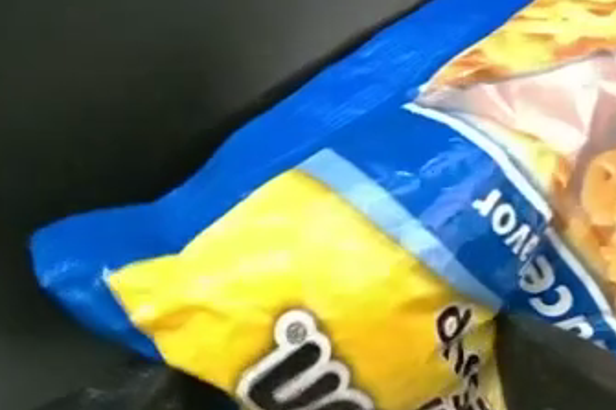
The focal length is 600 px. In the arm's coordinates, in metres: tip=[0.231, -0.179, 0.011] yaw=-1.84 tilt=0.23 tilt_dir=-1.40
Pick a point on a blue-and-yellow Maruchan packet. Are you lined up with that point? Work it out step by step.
Blue-and-yellow Maruchan packet: at (447, 243)
Going straight down, the gripper lands at: (362, 333)
Gap right in the image: about 0.004 m
Gap up in the image: about 0.024 m
Image right, in the arm's axes = (cos(yaw), sin(yaw)) = (cos(-1.84), sin(-1.84)) = (-0.266, -0.964)
Image up, in the arm's axes = (-sin(yaw), cos(yaw)) = (0.964, -0.266)
Move = gap right * image right + gap up * image up = 0.004 * (-0.266, -0.964) + 0.024 * (0.964, -0.266) = (0.022, -0.010) m
Goal = tip + move = (0.231, -0.179) + (0.022, -0.010) = (0.253, -0.189) m
Distance to move = sqrt(0.022^2 + (-0.010)^2) = 0.024 m
Lined up (within 0.02 m)? 0.024 >= 0.02, so no
